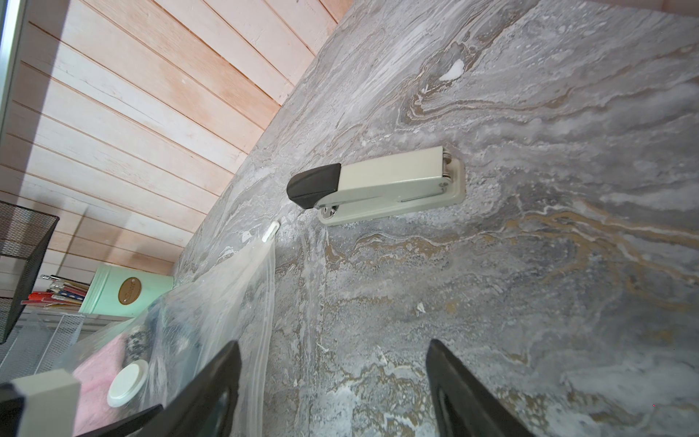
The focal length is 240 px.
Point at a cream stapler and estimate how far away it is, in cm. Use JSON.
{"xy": [413, 181], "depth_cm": 17.5}
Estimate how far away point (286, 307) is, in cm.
28.4
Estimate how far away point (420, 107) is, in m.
0.237
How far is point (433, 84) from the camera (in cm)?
23.5
